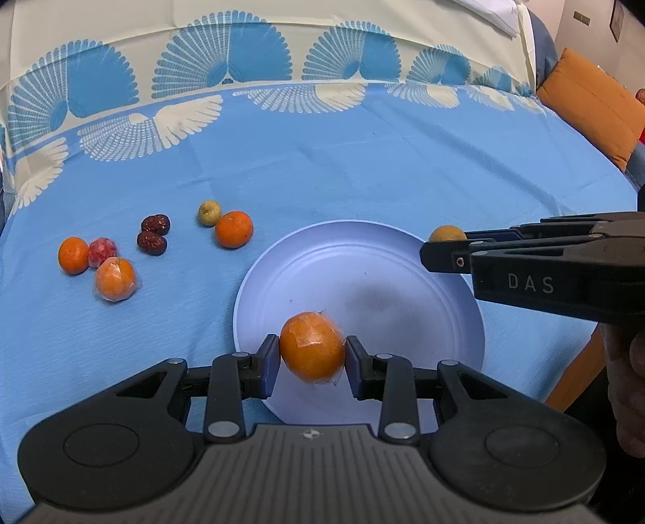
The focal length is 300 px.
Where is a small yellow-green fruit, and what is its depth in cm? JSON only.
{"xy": [209, 213], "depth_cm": 29.1}
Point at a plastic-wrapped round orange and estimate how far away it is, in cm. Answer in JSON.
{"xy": [312, 344], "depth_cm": 13.9}
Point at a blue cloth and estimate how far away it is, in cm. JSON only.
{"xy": [402, 162], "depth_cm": 39.2}
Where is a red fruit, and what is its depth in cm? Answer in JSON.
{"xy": [104, 248], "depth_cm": 23.9}
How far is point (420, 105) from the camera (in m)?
0.534
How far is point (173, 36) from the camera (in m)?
0.356
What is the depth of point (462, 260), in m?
0.143
